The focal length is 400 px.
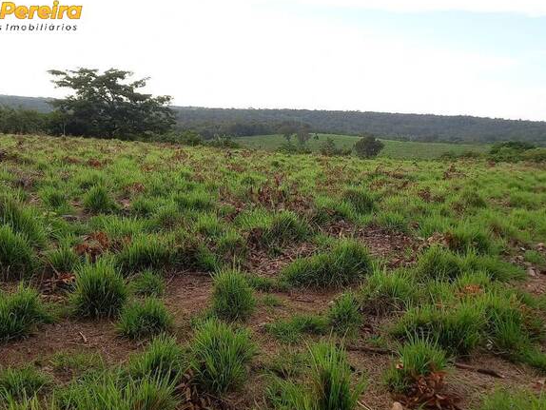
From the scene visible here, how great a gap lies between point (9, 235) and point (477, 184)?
39.0 feet

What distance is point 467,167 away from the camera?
1819 cm

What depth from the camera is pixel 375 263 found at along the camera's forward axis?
15.6ft

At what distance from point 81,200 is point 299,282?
14.0 feet

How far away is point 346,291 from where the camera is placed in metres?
4.16

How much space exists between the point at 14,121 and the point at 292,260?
157 ft

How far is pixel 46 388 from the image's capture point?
2.62 meters

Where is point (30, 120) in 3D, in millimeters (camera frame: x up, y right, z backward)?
(9212, -26303, -44036)

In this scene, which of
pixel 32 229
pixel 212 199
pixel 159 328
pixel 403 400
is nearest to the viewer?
pixel 403 400

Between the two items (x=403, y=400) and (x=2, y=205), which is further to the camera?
(x=2, y=205)

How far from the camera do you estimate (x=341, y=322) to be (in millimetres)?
3659

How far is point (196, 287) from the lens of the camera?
4304 millimetres

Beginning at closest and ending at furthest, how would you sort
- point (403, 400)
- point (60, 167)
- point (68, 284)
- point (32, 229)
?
point (403, 400) → point (68, 284) → point (32, 229) → point (60, 167)

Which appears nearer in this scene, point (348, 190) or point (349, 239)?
point (349, 239)

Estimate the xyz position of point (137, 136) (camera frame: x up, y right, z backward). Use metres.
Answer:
(7.57, -14.95, -44.49)

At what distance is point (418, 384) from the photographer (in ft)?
8.80

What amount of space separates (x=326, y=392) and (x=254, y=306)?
1.67m

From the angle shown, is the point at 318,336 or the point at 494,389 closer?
the point at 494,389

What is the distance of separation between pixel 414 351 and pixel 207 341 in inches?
59.2

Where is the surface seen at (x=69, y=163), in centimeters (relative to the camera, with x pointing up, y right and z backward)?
(100, -485, -967)

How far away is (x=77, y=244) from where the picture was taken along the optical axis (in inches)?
190

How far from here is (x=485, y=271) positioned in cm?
462

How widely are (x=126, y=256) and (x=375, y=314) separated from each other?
8.88ft
